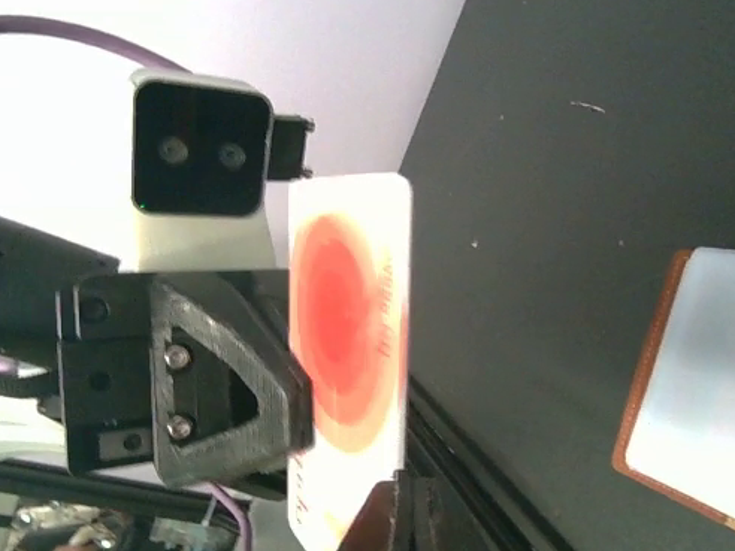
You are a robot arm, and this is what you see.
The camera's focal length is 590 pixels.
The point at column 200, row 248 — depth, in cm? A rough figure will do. about 20 cm
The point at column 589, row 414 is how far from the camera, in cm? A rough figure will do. about 28 cm
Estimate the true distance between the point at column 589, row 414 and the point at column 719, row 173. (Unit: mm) about 128 mm
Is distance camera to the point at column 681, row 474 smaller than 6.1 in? no
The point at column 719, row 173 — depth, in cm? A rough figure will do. about 26 cm
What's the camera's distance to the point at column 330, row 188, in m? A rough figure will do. about 0.11 m
